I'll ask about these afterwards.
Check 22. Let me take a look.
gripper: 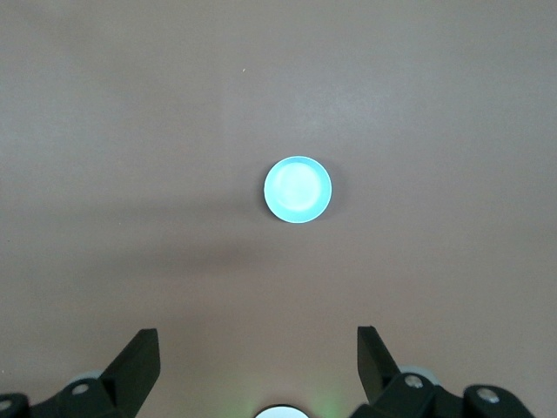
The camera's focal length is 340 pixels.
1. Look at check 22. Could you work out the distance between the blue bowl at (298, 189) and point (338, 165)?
8.9 cm
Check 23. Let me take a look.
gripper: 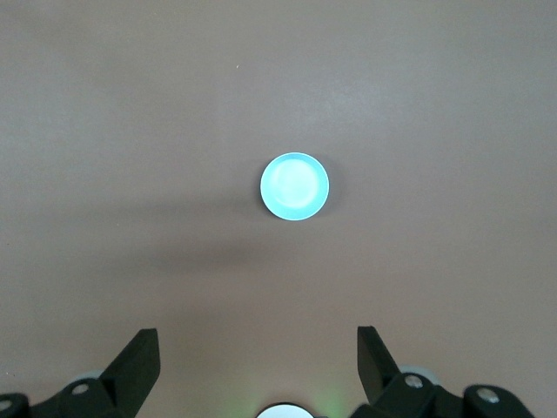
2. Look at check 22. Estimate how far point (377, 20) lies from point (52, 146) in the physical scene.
62.5 cm
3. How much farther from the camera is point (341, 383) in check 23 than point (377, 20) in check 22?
13.3 cm
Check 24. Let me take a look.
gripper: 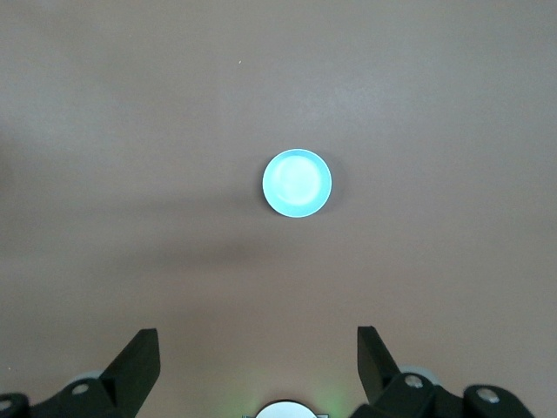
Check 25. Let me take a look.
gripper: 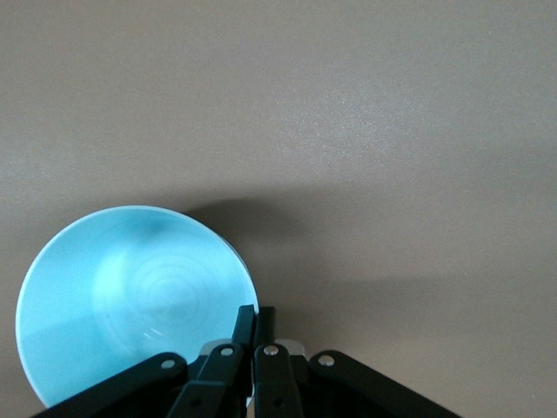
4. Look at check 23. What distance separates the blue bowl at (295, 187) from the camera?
62.0 cm
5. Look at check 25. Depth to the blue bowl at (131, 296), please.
18.3 cm
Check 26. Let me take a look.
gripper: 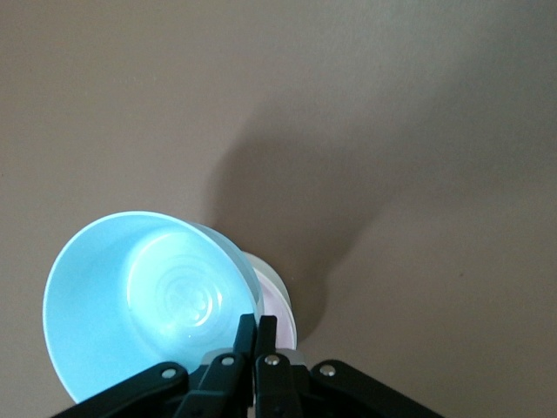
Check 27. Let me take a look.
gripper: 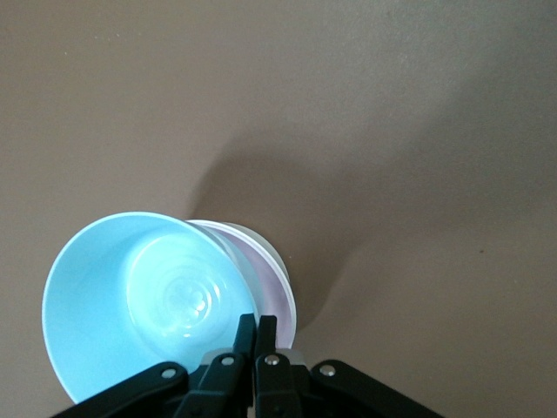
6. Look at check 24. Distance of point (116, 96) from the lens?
59.3 cm
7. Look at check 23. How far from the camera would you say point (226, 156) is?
61.5 cm
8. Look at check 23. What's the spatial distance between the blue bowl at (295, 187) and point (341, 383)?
43.4 cm
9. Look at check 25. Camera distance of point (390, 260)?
18.1 cm
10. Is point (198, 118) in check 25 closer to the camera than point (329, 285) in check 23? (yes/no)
yes
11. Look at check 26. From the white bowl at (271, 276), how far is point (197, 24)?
19.4 cm
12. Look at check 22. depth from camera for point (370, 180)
63.2 cm
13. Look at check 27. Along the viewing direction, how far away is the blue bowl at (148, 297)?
19.6 cm
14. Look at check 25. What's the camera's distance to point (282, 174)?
17.7 cm
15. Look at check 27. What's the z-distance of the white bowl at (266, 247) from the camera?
23.3 cm
